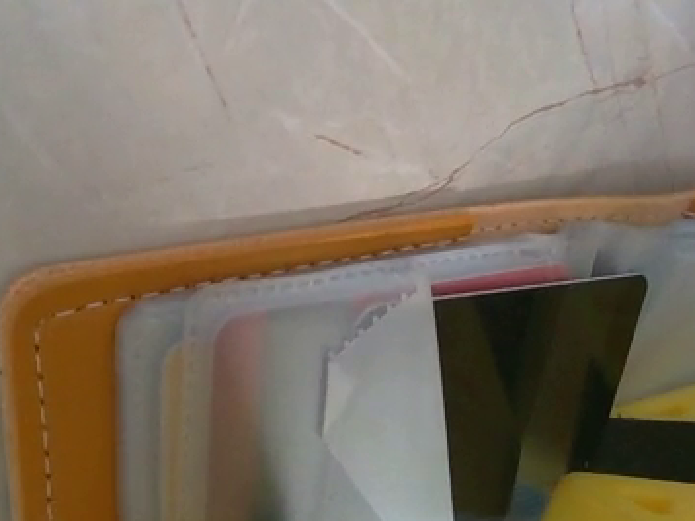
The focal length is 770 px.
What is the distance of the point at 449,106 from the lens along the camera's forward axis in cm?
9.4

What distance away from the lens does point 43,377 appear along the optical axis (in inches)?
2.80

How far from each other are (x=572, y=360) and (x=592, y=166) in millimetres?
28

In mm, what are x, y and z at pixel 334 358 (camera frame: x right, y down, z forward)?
(-2, 11, 88)

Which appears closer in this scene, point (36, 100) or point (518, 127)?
point (36, 100)

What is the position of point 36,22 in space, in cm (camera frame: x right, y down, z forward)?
(-2.6, -2.0, 6.2)

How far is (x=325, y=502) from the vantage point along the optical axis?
0.311 feet

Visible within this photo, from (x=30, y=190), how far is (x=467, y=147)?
0.177 ft

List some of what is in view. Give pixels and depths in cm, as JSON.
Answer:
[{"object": "glossy dark credit card", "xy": [535, 391], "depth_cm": 11.1}]

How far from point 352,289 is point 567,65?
0.143ft

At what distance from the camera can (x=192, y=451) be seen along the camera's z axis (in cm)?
8.2

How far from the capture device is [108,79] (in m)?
0.067

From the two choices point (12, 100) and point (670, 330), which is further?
point (670, 330)

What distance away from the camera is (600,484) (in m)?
0.110

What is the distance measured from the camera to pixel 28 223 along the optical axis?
0.067m

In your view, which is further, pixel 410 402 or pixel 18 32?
pixel 410 402

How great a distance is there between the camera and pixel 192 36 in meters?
0.071
